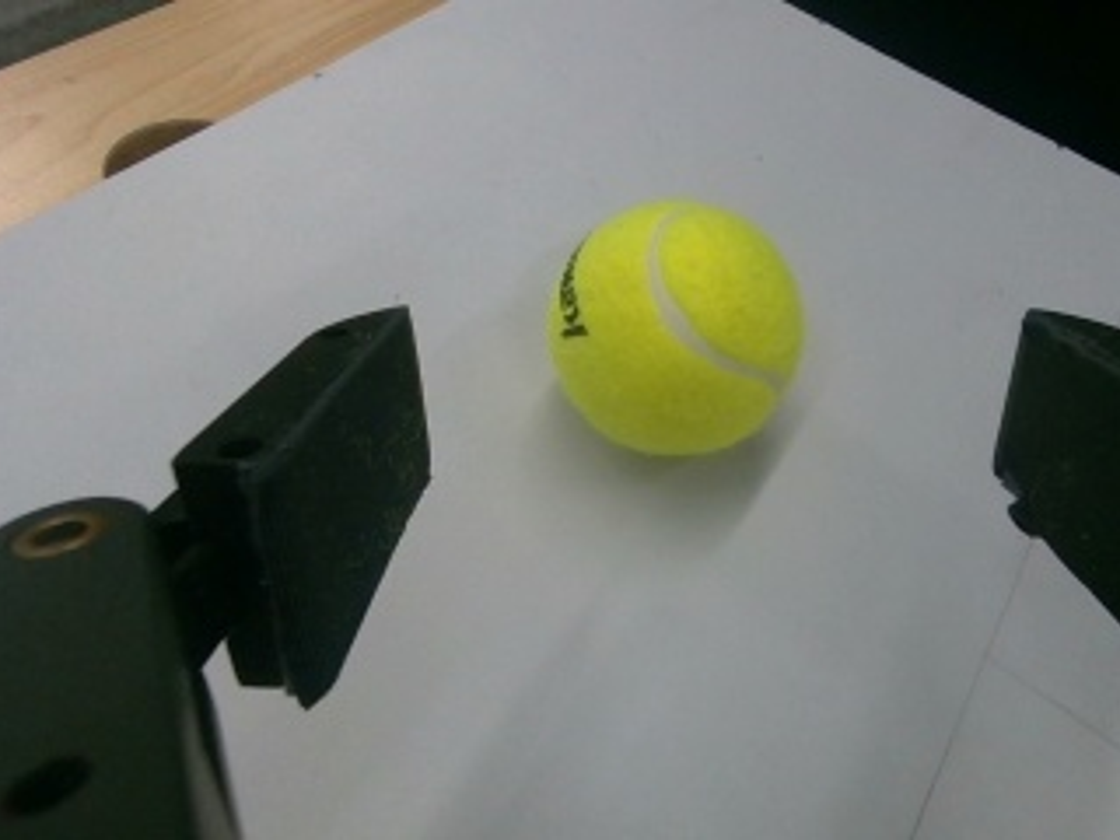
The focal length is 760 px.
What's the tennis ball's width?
It's about 6.2 cm across.

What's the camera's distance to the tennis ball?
Depth: 17.2 cm.

